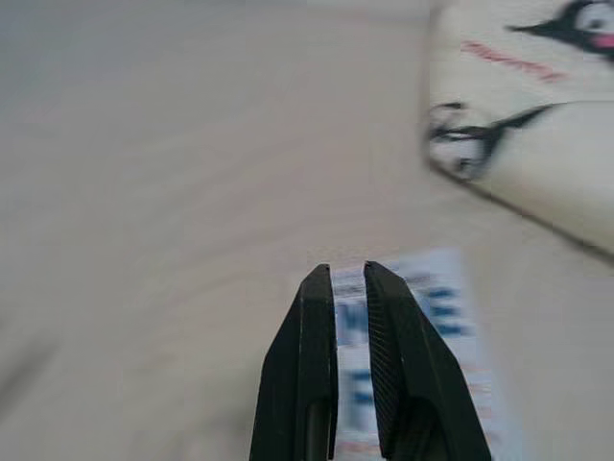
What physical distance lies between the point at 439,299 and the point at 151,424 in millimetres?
229

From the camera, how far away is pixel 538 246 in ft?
1.239

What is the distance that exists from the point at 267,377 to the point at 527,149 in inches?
15.30

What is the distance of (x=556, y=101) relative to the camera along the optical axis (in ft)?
1.515

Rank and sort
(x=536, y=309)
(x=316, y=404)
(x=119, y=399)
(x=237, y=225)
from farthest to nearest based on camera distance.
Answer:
(x=237, y=225) > (x=536, y=309) > (x=119, y=399) > (x=316, y=404)

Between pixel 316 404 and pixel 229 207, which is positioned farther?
pixel 229 207

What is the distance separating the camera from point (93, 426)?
267 millimetres

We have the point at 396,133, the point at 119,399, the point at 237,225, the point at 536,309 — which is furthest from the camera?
the point at 396,133

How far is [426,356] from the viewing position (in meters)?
0.072

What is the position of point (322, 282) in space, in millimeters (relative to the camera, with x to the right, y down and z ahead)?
(3, 14, 98)

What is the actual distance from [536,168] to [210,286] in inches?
12.78

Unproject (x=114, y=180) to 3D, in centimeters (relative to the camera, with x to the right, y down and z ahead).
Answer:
(-22.1, -5.3, 44.0)

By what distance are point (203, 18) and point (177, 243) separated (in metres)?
0.603

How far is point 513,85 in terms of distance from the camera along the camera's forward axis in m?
0.480

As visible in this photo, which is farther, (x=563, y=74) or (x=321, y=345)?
(x=563, y=74)

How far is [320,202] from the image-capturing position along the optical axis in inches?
16.24

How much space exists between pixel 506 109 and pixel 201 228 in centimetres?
35.9

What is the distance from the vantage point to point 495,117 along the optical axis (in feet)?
1.388

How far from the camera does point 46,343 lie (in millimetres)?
309

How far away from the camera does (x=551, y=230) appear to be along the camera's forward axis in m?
0.391

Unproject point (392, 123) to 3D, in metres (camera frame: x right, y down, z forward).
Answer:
(0.109, -0.134, 0.504)

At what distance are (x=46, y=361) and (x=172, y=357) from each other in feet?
0.319
